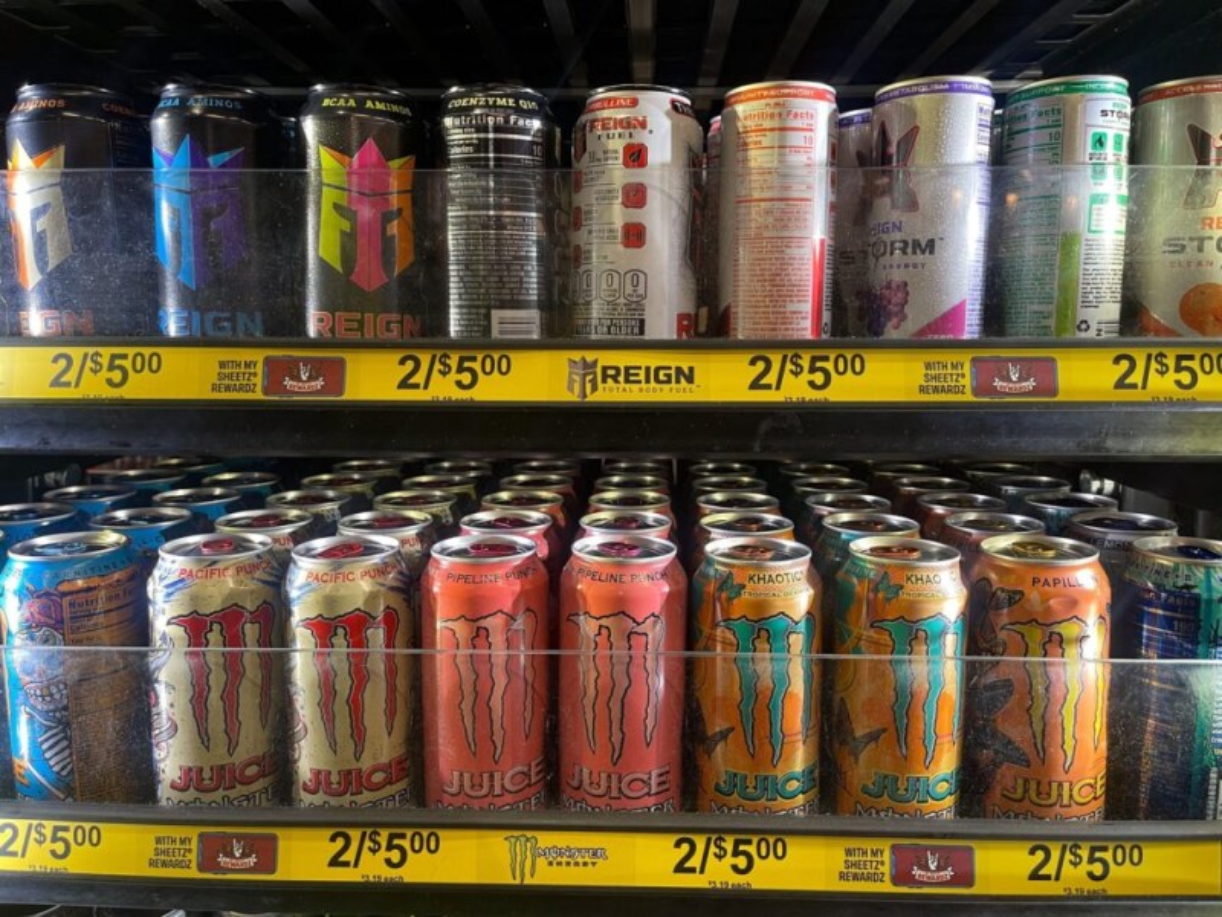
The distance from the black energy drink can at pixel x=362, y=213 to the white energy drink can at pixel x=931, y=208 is 306 mm.
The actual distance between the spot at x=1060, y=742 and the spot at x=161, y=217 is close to 569 mm.
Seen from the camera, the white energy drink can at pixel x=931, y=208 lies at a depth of 606 mm.
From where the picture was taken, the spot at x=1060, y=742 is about 613 mm away.
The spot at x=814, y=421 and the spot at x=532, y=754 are 242 mm apart.
